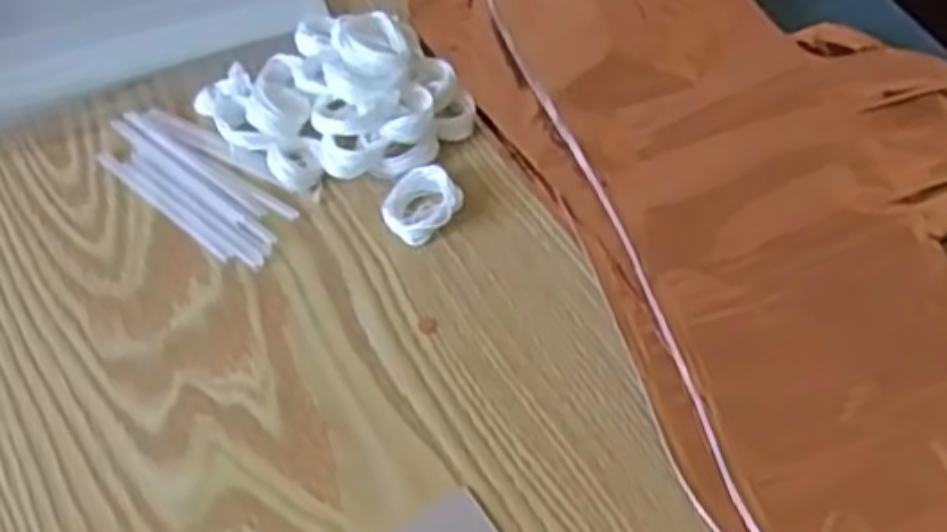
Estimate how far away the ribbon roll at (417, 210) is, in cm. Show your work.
Edge pixels: (392, 233), (449, 175)
Actual size: about 3.4 cm
Apparent size = sqrt((449 - 392)^2 + (233 - 175)^2) = 81 px
Focal length: about 1060 px
Distance from the camera = focal length * actual size / apparent size = 1060 * 3.4 / 81 = 44.5 cm
